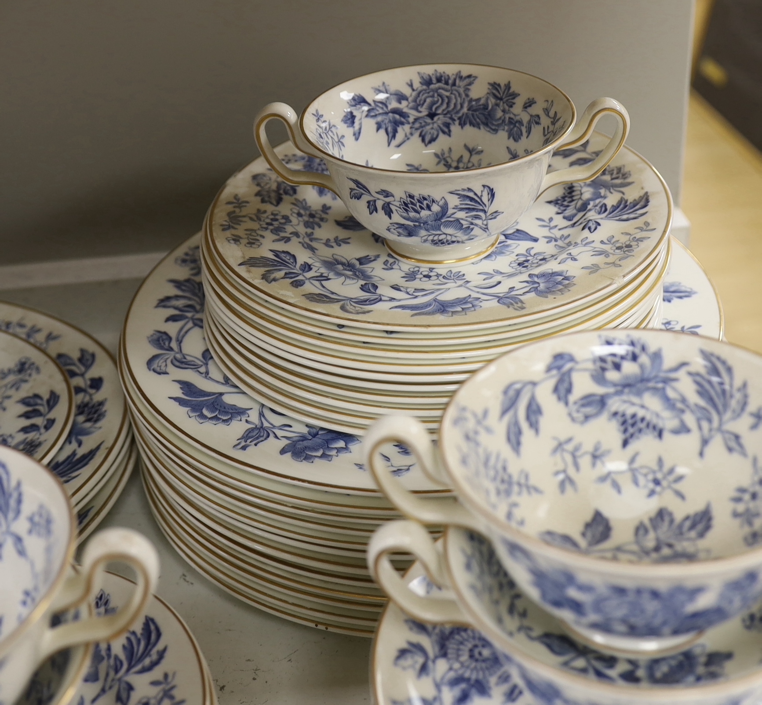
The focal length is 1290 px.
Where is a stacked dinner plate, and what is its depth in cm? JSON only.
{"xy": [275, 459], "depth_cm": 56.2}
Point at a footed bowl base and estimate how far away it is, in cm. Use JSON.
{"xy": [632, 643], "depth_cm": 47.0}
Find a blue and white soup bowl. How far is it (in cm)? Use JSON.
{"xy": [439, 152], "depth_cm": 65.5}
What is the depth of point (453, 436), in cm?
45.8
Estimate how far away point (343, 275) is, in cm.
59.3
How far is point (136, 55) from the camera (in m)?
0.732
